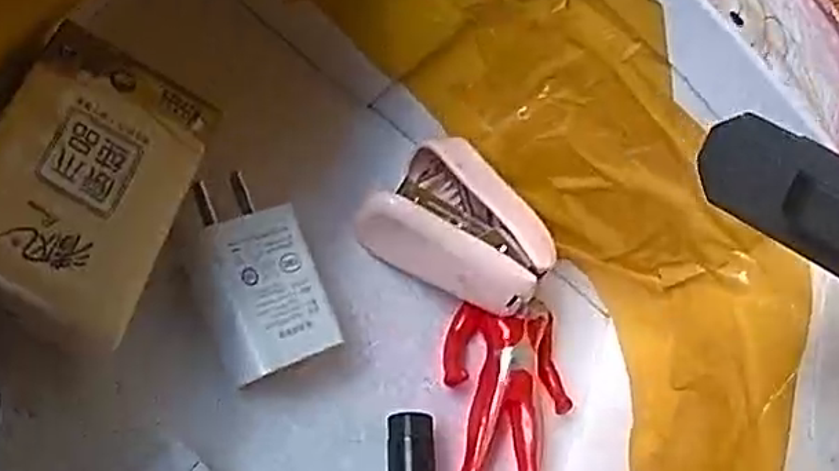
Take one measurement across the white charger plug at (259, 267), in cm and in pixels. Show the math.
Actual span ≈ 3.4 cm
Edge pixels: (194, 294), (308, 248)
Span in pixels = √((308 − 194)² + (294 − 248)²) = 123 px
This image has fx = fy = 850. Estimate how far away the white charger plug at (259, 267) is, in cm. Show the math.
Depth = focal length × actual span / span in pixels = 850 × 3.4 / 123 = 23.5 cm
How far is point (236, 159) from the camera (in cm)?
24.4
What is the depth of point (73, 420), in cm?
19.3
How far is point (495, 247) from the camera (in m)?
0.260
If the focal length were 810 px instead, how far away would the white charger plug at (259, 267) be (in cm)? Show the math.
Depth = focal length × actual span / span in pixels = 810 × 3.4 / 123 = 22.4 cm
